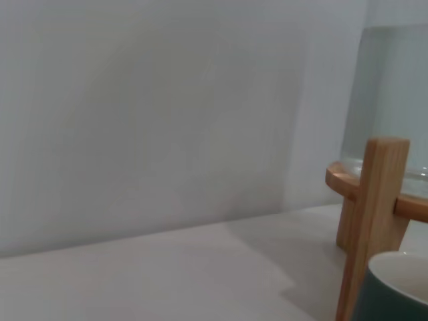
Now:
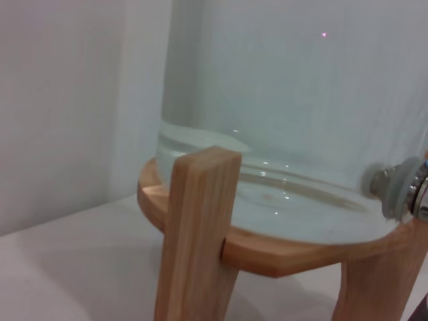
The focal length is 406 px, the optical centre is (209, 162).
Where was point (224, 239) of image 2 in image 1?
[396, 198]
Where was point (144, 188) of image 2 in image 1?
[334, 174]
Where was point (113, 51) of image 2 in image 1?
[295, 96]
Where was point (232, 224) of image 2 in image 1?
[401, 192]
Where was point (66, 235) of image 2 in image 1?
[257, 227]
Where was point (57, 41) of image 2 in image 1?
[261, 89]
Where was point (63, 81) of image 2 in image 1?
[261, 117]
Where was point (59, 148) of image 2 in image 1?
[253, 166]
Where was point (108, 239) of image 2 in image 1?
[287, 233]
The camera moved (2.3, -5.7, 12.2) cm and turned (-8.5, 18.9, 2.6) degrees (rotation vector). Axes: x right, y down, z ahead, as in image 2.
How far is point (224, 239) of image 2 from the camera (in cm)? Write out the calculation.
In image 1: (396, 198)
Lens distortion: small
Corrected for the turn = (396, 198) rotated by (8.5, -18.9, -2.6) degrees = (250, 132)
Disparity in y = 132 - 239 = -107 px
Pixels from centre = 132 - 162 = -30 px
Depth = (focal length × move down - pixels from centre × move ahead) / disparity = (406 × (-5.7) - (-30) × 12.2) / (-107) = (-2314.2 - (-366)) / (-107) = -1948.2 / (-107) = 18.2 cm
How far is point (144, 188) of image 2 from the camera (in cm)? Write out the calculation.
In image 1: (334, 174)
Lens distortion: small
Corrected for the turn = (334, 174) rotated by (8.5, -18.9, -2.6) degrees = (196, 111)
Disparity in y = 111 - 188 = -77 px
Pixels from centre = 111 - 162 = -51 px
Depth = (focal length × move down - pixels from centre × move ahead) / disparity = (406 × (-5.7) - (-51) × 12.2) / (-77) = (-2314.2 - (-622.2)) / (-77) = -1692 / (-77) = 22.0 cm
